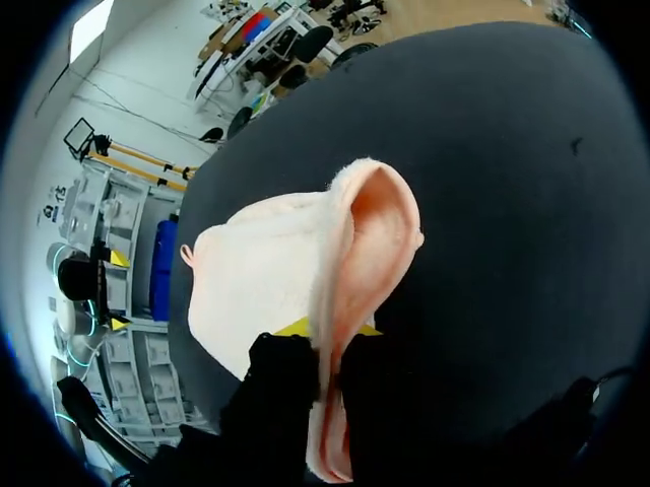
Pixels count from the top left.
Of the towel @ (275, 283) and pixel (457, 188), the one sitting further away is the towel @ (275, 283).
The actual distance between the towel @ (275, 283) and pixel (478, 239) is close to 0.155 metres.
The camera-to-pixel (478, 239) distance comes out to 0.109 metres.
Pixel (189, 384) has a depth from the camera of 0.391 metres.
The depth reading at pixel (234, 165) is 0.359 metres.
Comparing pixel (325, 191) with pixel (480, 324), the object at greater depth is pixel (325, 191).
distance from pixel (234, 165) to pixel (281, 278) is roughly 0.294 metres
